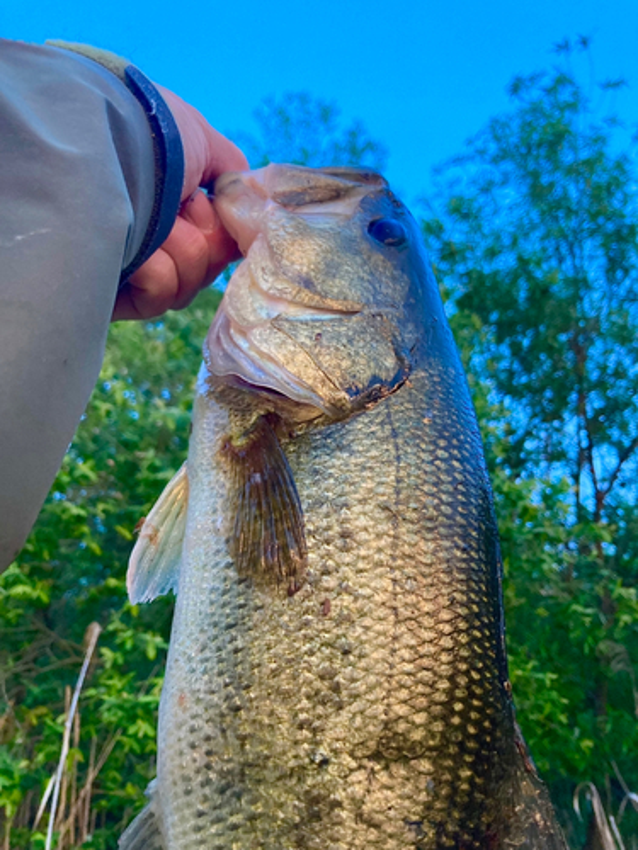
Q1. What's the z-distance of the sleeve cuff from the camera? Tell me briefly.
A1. The camera is 45.3 centimeters from the sleeve cuff.

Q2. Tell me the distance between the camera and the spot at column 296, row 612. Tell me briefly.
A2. Its depth is about 46.0 centimeters.

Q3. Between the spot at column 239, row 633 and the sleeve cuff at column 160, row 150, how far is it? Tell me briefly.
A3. Straight line: 23.7 centimeters.

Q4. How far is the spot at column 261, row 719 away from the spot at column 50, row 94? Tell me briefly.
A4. Close to 29.4 centimeters.

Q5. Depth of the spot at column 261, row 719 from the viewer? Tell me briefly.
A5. Its depth is about 44.6 centimeters.

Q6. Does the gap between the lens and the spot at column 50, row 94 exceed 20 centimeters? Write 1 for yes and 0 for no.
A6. 1

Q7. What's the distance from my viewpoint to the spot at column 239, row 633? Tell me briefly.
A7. Its depth is about 46.5 centimeters.

